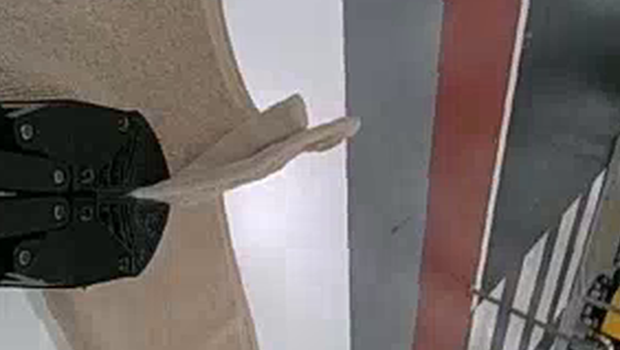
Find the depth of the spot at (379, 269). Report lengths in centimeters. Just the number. 254.1
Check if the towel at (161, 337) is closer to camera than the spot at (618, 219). Yep.
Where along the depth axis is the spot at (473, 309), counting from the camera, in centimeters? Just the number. 366.9
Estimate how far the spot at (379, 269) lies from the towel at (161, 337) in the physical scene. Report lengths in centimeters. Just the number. 218.7
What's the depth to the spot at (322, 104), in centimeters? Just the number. 52.2
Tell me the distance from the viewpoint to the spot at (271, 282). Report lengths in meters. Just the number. 0.553
